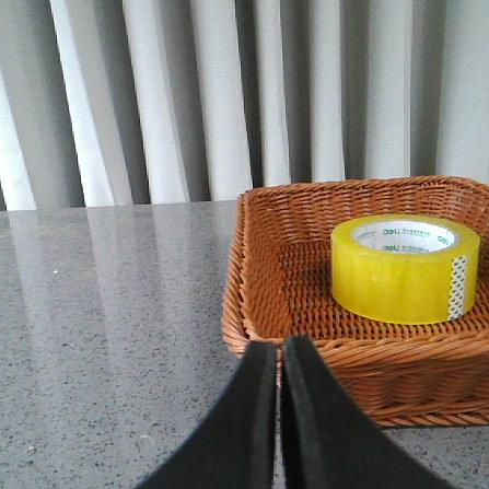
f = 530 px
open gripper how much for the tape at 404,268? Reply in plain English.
About 10.7 cm, judging by the image.
